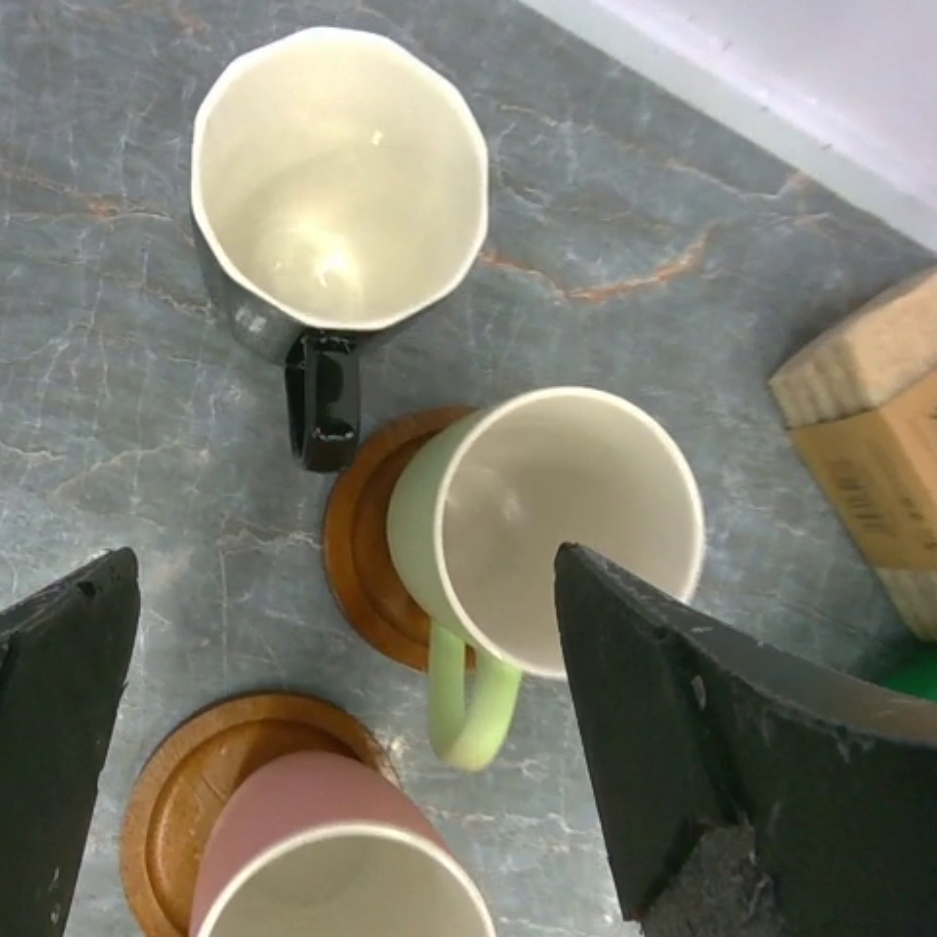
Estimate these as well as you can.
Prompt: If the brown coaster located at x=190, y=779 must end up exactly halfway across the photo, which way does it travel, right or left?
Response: Right.

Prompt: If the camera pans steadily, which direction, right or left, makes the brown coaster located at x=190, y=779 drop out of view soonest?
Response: Right.

